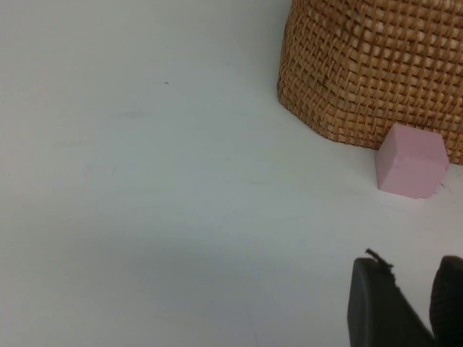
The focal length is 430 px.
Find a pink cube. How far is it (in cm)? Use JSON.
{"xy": [411, 161], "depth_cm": 28.8}
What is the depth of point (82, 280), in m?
0.220
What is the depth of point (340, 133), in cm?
33.1
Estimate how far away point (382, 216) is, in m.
0.290
